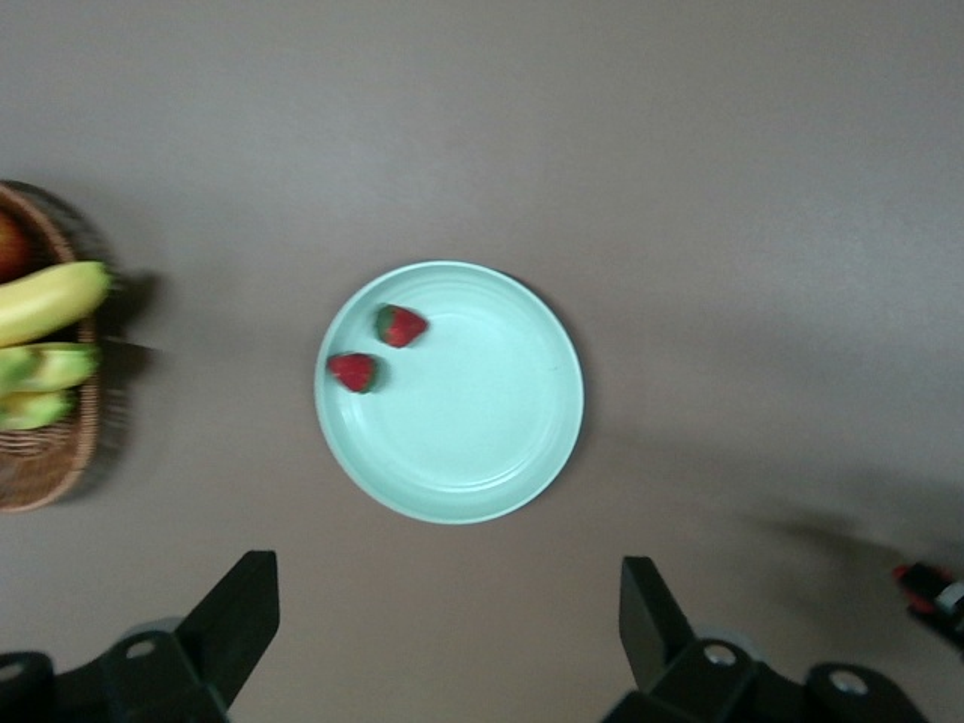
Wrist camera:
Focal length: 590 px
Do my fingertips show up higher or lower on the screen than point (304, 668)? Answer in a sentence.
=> The fingertips are higher in the photo.
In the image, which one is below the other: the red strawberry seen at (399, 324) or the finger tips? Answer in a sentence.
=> The finger tips appear below the red strawberry seen at (399, 324) in the image.
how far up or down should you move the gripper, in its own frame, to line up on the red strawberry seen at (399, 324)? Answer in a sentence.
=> The gripper should go 71mm up.
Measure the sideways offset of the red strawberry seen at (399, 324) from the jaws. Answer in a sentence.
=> It comes to 52mm left.
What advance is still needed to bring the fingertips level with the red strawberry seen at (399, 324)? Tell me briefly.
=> Roughly 262mm.
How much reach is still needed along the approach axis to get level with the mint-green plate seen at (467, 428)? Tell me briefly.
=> Approx. 289mm.
